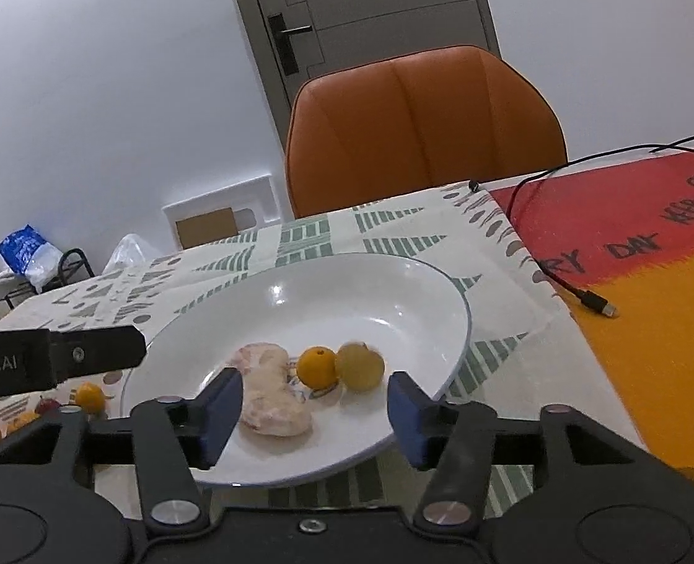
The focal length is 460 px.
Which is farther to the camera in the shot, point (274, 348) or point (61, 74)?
point (61, 74)

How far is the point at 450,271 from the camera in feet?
1.151

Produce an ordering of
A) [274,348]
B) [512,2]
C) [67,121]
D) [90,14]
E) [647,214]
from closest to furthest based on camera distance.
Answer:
[274,348] < [647,214] < [512,2] < [90,14] < [67,121]

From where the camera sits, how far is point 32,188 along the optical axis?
5.549 feet

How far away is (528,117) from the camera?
0.701 m

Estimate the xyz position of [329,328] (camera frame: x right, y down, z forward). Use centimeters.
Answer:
(-1.1, 3.1, 31.4)

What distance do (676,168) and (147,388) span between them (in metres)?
0.572

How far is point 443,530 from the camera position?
2.15 inches

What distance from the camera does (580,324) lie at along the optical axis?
0.872 ft

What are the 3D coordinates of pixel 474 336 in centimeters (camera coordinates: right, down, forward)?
(7.8, 3.3, 27.3)

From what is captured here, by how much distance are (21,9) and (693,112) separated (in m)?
2.283

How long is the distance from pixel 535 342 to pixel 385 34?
5.110ft

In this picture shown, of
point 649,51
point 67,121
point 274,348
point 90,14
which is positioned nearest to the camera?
point 274,348

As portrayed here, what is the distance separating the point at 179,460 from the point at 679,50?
972 millimetres

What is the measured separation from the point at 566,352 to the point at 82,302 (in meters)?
0.524

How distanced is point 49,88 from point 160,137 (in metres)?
0.569

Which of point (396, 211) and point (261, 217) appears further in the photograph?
point (261, 217)

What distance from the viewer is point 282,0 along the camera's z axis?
1.430 metres

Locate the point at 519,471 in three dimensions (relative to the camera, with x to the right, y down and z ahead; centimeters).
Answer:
(7.5, 8.1, 17.7)

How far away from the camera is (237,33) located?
1477 mm

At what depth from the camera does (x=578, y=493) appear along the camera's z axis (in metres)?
0.059

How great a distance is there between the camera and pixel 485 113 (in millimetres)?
740

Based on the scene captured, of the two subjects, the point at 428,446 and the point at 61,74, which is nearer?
the point at 428,446
